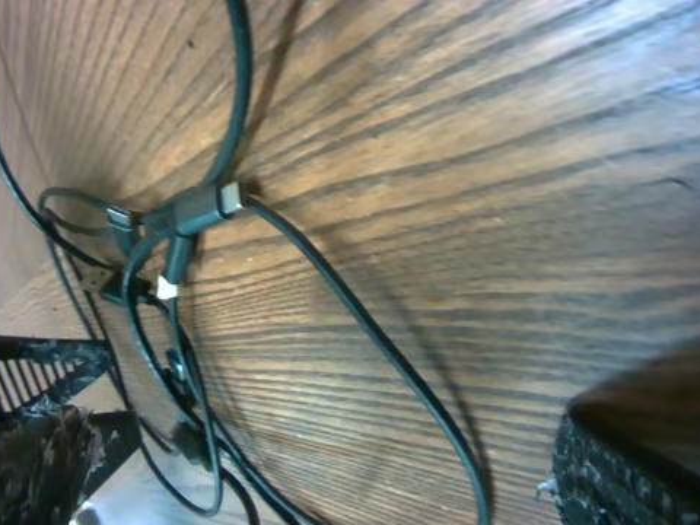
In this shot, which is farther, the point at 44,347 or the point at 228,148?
the point at 44,347

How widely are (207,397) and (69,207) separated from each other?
135mm

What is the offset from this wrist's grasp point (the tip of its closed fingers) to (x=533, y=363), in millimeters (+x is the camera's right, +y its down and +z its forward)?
(42, -14, 4)

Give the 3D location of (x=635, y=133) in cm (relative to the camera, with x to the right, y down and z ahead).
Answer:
(4.3, -1.9, 7.2)

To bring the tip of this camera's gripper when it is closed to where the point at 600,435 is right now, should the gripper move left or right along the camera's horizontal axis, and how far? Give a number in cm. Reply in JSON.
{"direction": "right", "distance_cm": 4.8}

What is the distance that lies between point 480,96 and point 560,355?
0.05m

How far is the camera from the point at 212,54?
12.9cm

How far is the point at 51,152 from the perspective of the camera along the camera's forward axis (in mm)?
244

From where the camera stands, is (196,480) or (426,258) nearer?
(426,258)

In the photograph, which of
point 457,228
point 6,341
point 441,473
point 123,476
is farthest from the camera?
point 123,476

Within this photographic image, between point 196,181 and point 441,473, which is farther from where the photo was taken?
point 196,181

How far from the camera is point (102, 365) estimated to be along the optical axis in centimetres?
25.4

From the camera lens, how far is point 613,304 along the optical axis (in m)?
0.08

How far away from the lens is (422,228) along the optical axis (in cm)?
10.4

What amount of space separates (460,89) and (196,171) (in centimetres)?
9.9

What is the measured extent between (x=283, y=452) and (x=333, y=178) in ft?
0.41

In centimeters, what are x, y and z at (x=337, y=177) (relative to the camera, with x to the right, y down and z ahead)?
(-0.3, -2.1, 11.5)

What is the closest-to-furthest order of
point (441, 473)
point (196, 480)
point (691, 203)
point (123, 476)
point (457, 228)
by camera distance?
point (691, 203) < point (457, 228) < point (441, 473) < point (196, 480) < point (123, 476)

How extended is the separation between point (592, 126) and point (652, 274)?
0.03m

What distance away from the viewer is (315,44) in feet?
0.34

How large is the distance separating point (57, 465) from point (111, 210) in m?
0.15

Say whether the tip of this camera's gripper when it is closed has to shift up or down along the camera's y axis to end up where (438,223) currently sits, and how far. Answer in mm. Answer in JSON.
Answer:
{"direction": "up", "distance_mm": 43}

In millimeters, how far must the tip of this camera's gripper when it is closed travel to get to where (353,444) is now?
64

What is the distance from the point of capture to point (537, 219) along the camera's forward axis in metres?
0.09

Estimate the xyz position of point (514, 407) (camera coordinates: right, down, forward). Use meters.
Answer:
(0.036, 0.032, 0.106)

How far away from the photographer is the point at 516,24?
7.7cm

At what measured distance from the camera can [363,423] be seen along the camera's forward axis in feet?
0.48
